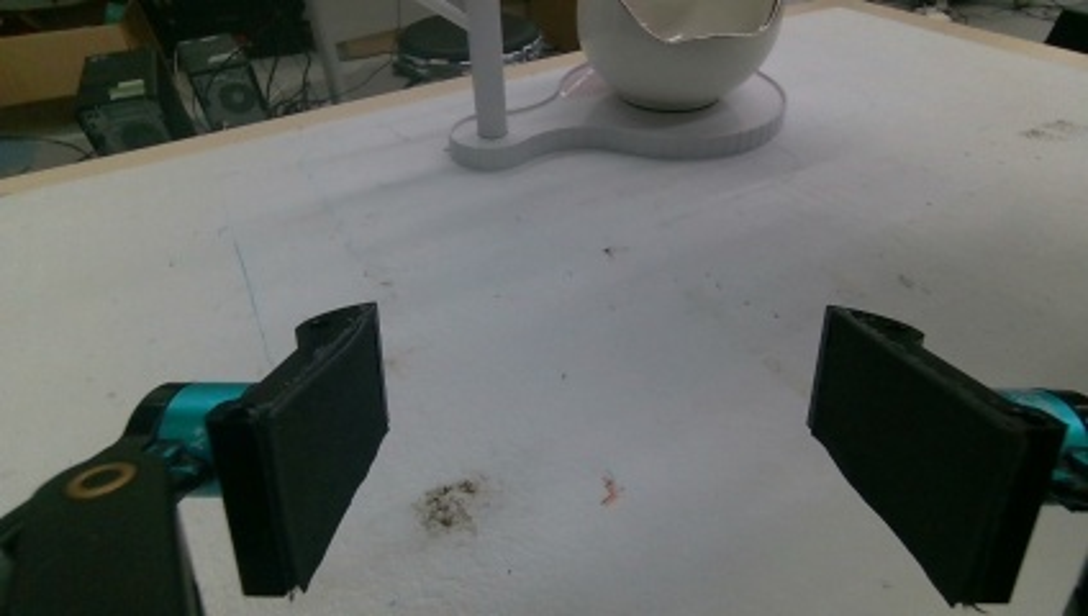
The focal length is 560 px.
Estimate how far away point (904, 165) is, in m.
0.356
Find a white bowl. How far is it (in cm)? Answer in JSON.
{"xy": [673, 50], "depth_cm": 33.7}
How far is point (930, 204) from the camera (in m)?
0.322
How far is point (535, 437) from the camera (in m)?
0.210
